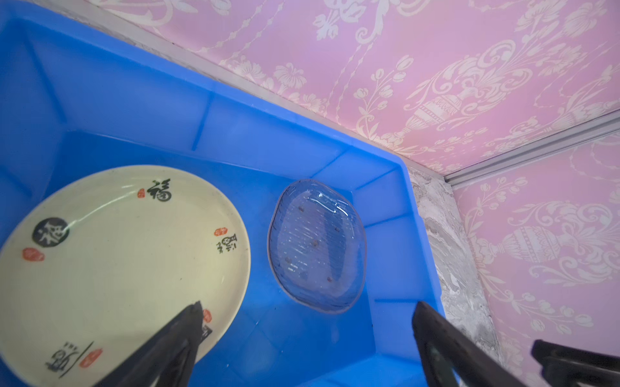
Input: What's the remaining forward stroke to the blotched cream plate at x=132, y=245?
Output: Roughly 2.9 in.
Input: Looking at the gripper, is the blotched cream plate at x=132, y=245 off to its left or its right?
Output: Left.
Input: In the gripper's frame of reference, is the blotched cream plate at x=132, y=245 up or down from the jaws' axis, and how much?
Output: Down by 1.0 in.
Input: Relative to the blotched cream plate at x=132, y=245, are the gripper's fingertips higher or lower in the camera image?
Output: Lower.
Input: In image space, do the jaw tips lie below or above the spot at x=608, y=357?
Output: Above.
